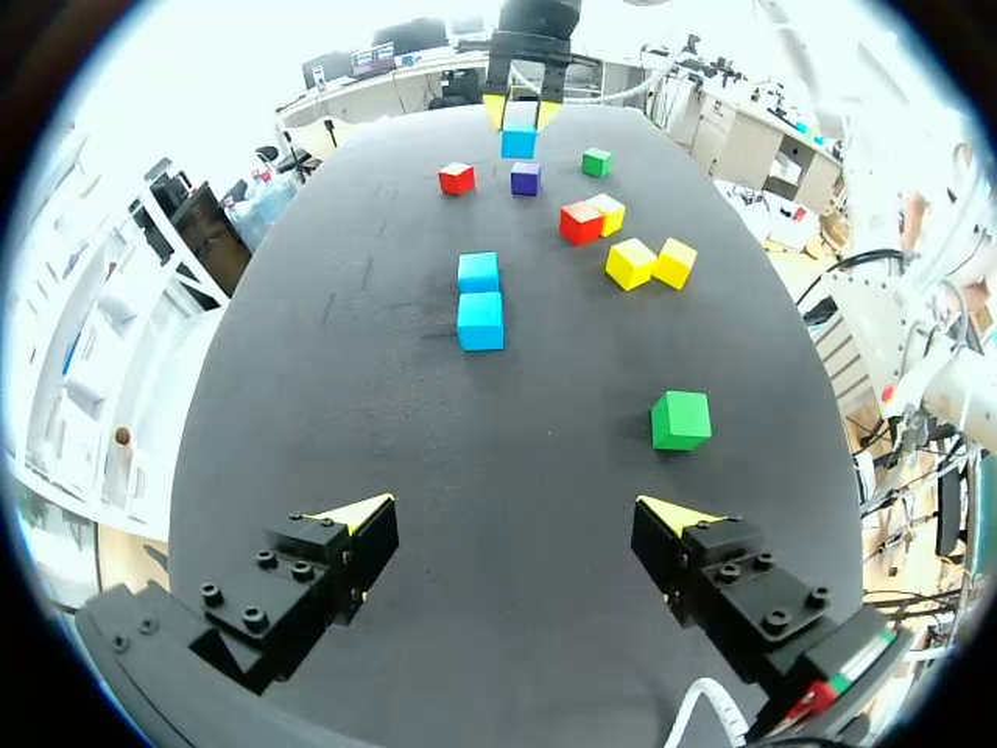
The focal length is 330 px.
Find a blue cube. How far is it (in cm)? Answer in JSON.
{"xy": [479, 310], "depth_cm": 22.3}
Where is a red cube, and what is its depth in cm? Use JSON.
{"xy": [580, 218], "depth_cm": 27.3}
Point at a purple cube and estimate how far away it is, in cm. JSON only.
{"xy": [524, 172], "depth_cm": 31.4}
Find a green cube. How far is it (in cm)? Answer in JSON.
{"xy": [679, 416], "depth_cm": 18.4}
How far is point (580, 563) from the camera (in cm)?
17.4
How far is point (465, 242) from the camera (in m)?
0.301
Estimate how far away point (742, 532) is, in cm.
6.5
